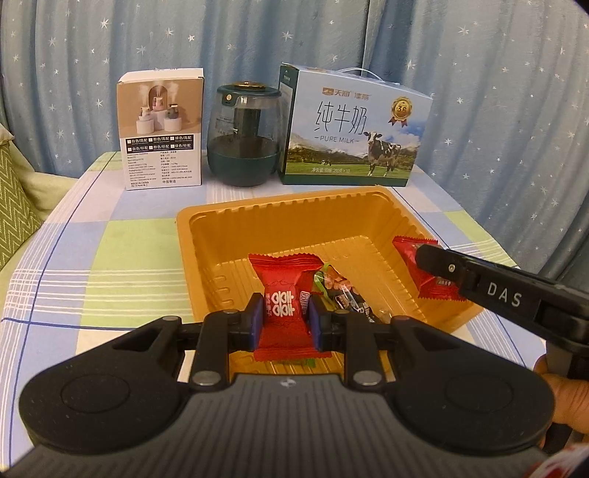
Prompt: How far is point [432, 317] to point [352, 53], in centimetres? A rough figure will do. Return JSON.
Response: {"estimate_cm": 54}

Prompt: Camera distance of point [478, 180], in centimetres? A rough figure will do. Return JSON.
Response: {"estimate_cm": 71}

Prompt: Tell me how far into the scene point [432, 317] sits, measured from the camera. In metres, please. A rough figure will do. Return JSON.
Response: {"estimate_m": 0.27}

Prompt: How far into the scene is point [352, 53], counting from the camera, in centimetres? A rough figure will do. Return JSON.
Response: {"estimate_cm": 50}

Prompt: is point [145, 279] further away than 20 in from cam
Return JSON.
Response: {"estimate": false}

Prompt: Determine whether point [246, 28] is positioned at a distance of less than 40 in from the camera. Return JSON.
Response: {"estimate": true}

